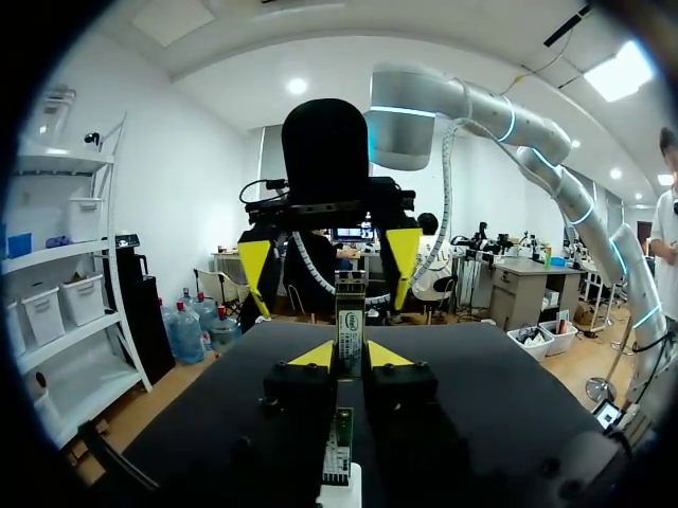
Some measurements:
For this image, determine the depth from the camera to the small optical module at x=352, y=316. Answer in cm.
12.9 cm.
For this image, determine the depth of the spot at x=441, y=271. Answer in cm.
183.2 cm.
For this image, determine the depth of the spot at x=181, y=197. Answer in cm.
173.2 cm.
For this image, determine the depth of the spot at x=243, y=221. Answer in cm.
303.1 cm.
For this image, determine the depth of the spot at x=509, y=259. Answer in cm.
200.0 cm.
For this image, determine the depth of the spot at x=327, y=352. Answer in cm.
12.1 cm.
